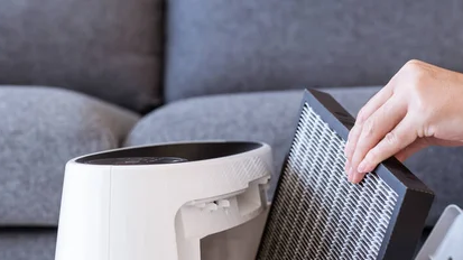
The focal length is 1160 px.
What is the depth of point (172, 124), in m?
1.650
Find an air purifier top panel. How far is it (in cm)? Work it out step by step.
Location: (170, 152)
Endpoints: (76, 159), (262, 144)
Apparent span = √((262 − 76)² + (159 − 144)²) = 187 px
Actual span ≈ 21.0 cm
Distance from the camera = focal length × actual span / apparent span = 1160 × 21.0 / 187 = 130.3 cm
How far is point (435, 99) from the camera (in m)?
1.130
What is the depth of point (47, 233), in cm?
162.1
